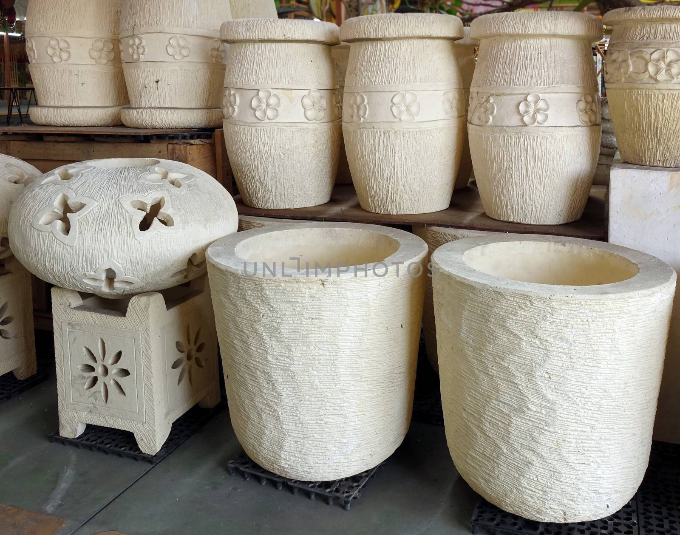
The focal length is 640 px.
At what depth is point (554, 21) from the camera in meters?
1.84

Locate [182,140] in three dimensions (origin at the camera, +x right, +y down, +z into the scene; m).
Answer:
(-0.59, -0.48, 2.41)

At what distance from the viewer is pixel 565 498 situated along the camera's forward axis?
4.67ft

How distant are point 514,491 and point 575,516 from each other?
0.46 ft

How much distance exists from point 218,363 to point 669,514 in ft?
4.73

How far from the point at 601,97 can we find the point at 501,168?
1.19m

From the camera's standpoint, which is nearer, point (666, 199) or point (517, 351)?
point (517, 351)

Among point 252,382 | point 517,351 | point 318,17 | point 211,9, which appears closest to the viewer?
point 517,351

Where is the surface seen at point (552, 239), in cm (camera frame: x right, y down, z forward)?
(59, -8, 178)

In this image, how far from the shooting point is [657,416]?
6.15ft

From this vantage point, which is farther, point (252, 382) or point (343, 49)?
point (343, 49)

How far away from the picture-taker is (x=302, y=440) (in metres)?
1.61

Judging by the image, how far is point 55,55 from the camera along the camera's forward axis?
2672 millimetres

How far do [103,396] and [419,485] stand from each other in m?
0.95

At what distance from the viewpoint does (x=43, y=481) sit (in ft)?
5.75

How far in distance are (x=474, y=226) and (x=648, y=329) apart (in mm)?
753

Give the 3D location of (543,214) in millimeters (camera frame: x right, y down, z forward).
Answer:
(647, -169, 2031)

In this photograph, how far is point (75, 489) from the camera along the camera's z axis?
1.72 meters

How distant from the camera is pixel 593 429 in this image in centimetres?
138

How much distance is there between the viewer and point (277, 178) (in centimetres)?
232

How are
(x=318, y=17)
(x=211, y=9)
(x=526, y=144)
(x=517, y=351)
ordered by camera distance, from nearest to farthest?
(x=517, y=351) → (x=526, y=144) → (x=211, y=9) → (x=318, y=17)

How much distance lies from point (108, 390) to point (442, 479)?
990 millimetres

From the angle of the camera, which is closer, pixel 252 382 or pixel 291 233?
pixel 252 382
